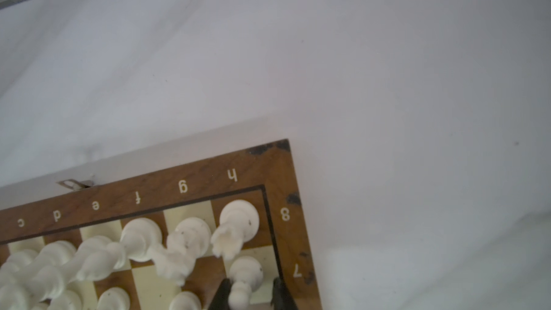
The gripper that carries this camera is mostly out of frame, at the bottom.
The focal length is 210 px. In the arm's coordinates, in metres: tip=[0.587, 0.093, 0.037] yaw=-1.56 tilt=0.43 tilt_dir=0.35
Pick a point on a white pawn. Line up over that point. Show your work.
White pawn: at (246, 271)
Where the gripper would land: (248, 290)
Gap right in the image ≈ -0.001 m
Gap up in the image ≈ 0.009 m
Image right, in the arm's axes = (cos(yaw), sin(yaw)) = (cos(-1.56), sin(-1.56)) = (0.011, -1.000)
Image up, in the arm's axes = (-sin(yaw), cos(yaw)) = (1.000, 0.011)
Move = gap right × image right + gap up × image up = -0.001 × (0.011, -1.000) + 0.009 × (1.000, 0.011) = (0.009, 0.001) m
Target = tip + move = (0.587, 0.093) + (0.009, 0.001) = (0.596, 0.094) m
Length of the move = √(0.009² + 0.001²) = 0.009 m
Lined up already (within 0.02 m)? 0.009 < 0.02, so yes
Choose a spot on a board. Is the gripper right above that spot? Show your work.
Board: at (285, 165)
Where the gripper would land: (248, 290)
Gap right in the image ≈ 0.017 m
Gap up in the image ≈ 0.054 m
Image right, in the arm's axes = (cos(yaw), sin(yaw)) = (cos(-1.56), sin(-1.56)) = (0.011, -1.000)
Image up, in the arm's axes = (-sin(yaw), cos(yaw)) = (1.000, 0.011)
Move = gap right × image right + gap up × image up = 0.017 × (0.011, -1.000) + 0.054 × (1.000, 0.011) = (0.054, -0.016) m
Target = tip + move = (0.587, 0.093) + (0.054, -0.016) = (0.641, 0.077) m
Length of the move = √(0.054² + (-0.016)²) = 0.056 m
Lined up (within 0.02 m)? 0.056 ≥ 0.02, so no
